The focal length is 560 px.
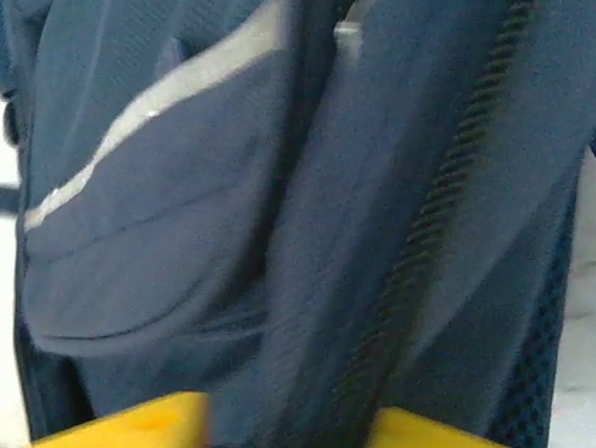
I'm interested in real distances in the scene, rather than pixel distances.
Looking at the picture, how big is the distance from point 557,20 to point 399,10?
0.072 feet

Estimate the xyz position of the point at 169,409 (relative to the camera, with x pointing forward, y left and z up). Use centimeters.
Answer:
(8.3, 1.9, -2.8)

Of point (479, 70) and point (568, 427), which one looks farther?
point (568, 427)

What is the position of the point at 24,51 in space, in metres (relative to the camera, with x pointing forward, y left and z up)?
(0.296, 0.151, 0.095)

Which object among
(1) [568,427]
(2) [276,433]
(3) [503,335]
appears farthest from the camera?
(1) [568,427]

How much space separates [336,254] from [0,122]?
1.338 feet

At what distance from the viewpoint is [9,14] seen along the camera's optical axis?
302 millimetres

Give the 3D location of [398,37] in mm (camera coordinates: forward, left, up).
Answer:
(76, -14, 25)

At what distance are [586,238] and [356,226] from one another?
0.13 meters

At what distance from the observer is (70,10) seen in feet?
0.81

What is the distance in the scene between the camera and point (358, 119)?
0.08 meters

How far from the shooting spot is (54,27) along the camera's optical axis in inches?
10.31

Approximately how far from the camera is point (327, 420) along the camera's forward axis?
7.3 cm

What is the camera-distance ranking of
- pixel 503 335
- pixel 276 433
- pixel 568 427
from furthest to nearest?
pixel 568 427 > pixel 503 335 > pixel 276 433

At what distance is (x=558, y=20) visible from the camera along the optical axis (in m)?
0.08

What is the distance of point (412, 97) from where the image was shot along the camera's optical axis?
75 millimetres

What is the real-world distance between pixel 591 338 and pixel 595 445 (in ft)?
0.11

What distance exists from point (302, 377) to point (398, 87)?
0.04 m

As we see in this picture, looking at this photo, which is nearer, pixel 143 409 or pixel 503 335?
pixel 143 409

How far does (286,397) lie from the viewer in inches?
2.90

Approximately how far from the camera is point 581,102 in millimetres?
84

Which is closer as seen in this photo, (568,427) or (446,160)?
(446,160)
